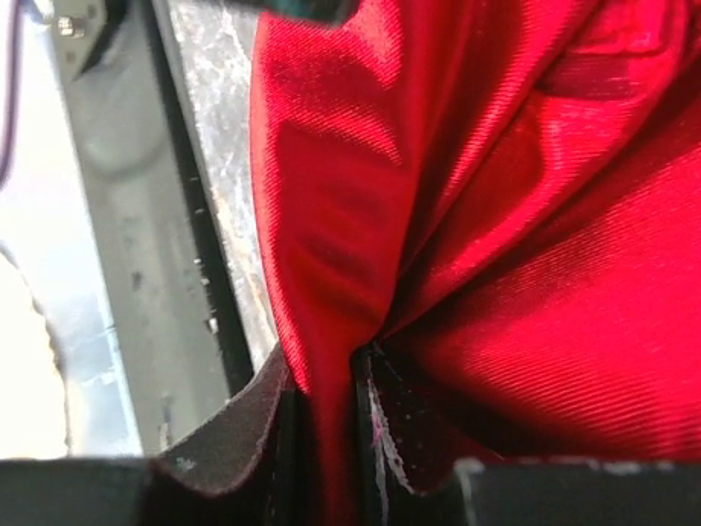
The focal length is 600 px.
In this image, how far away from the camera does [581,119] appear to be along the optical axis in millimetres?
93

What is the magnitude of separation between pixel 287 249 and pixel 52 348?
40.6cm

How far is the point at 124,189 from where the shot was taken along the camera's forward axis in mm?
272

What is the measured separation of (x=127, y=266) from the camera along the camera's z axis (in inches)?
11.14

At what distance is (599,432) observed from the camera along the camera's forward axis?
0.337ft

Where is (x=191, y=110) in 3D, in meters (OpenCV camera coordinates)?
(-0.059, -0.056, 0.219)

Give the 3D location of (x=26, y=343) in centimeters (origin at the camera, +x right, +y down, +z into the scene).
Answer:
(-26.5, 6.6, 47.9)

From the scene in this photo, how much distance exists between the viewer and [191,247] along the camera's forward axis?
0.232 m

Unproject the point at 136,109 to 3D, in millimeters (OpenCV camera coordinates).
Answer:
(-91, -65, 250)

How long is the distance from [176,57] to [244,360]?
116 mm

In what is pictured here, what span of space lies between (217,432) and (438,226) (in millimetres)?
56

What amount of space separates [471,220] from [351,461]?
51 millimetres

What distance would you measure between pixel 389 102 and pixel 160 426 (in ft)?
0.741

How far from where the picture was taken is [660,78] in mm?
85

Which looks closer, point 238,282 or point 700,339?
point 700,339

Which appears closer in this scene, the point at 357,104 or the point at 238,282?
the point at 357,104

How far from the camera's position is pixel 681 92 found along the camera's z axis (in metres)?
0.087

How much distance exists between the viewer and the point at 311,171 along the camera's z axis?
10.8 cm

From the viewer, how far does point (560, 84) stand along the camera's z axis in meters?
0.096

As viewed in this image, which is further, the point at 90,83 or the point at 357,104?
the point at 90,83

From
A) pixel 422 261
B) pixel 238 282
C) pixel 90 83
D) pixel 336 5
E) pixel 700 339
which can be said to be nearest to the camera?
pixel 336 5

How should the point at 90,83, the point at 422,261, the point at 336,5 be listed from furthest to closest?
1. the point at 90,83
2. the point at 422,261
3. the point at 336,5
